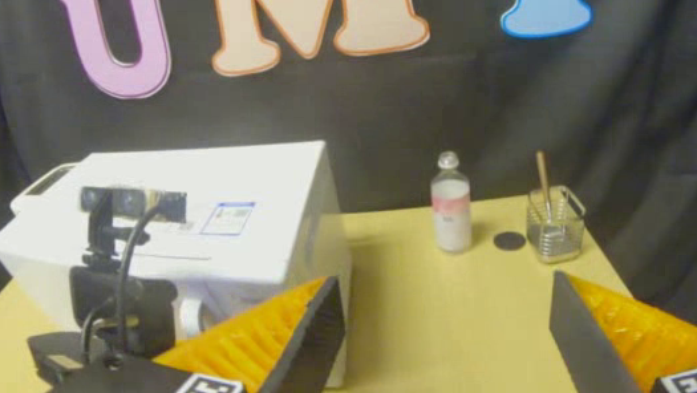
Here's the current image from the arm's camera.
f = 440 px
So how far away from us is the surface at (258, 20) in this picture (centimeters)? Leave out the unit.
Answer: 62.0
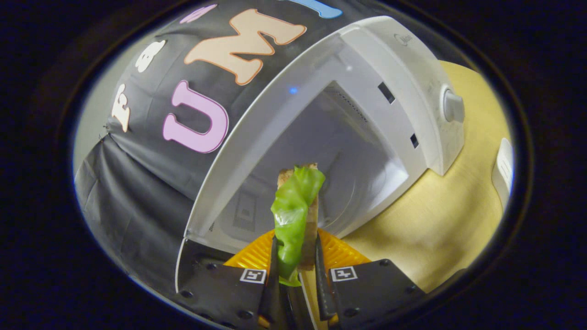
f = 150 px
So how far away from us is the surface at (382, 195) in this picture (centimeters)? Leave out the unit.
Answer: 18.7
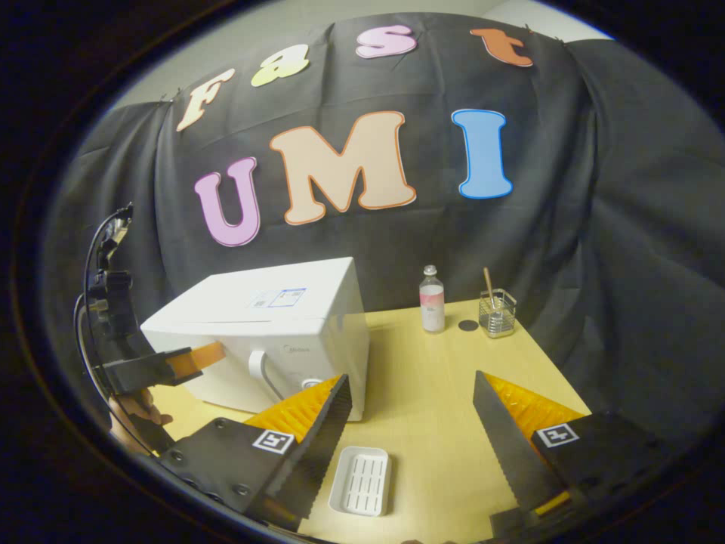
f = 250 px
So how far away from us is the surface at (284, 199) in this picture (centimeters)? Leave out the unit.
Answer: 63.8
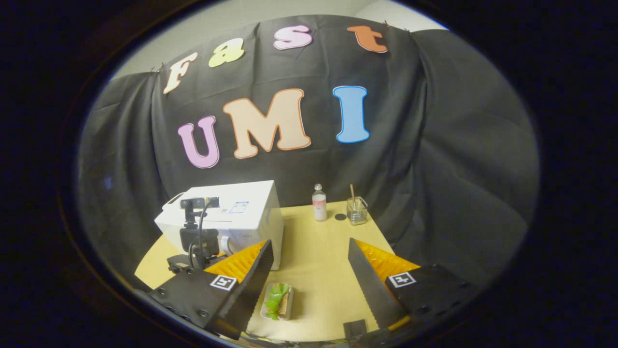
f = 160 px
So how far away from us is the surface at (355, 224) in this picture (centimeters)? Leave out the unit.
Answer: 62.0
